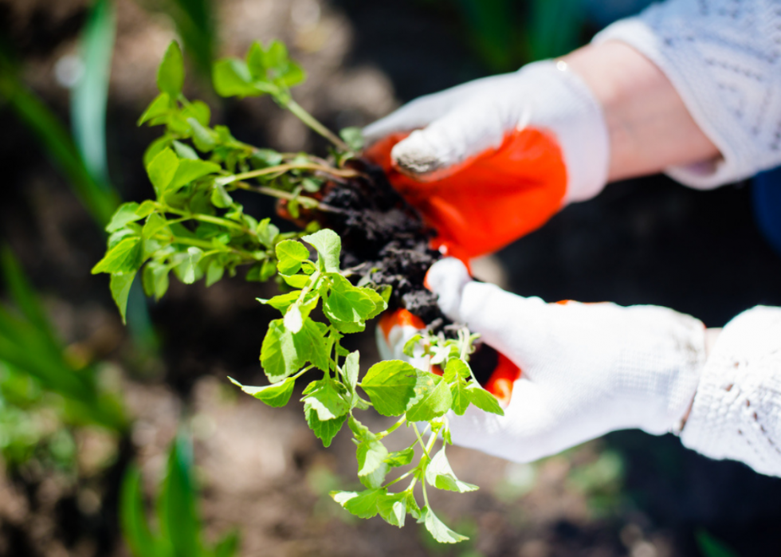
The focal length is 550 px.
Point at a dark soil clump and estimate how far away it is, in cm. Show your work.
Location: (385, 241)
Opposite edges: (347, 182), (439, 328)
Size in pixels = √((439 - 347)² + (328 - 182)²) = 173 px
Physical size ≈ 9.8 cm
Depth = focal length × physical size / size in pixels = 550 × 9.8 / 173 = 31.2 cm
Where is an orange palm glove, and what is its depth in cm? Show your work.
Location: (495, 154)
Opposite edges: (392, 180), (605, 127)
Size in pixels = √((605 - 392)² + (180 - 127)²) = 219 px
Physical size ≈ 15.0 cm
Depth = focal length × physical size / size in pixels = 550 × 15.0 / 219 = 37.7 cm
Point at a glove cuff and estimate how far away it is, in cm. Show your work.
Location: (571, 125)
Opposite edges: (543, 61), (598, 192)
Size in pixels = √((598 - 543)² + (192 - 61)²) = 142 px
Physical size ≈ 9.8 cm
Depth = focal length × physical size / size in pixels = 550 × 9.8 / 142 = 38.0 cm
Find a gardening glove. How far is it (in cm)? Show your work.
Location: (572, 366)
Opposite edges: (441, 308), (696, 385)
Size in pixels = √((696 - 441)² + (385 - 308)²) = 266 px
Physical size ≈ 15.3 cm
Depth = focal length × physical size / size in pixels = 550 × 15.3 / 266 = 31.6 cm
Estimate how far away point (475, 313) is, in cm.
30.6
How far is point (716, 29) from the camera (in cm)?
35.3
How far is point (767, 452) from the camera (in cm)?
29.2
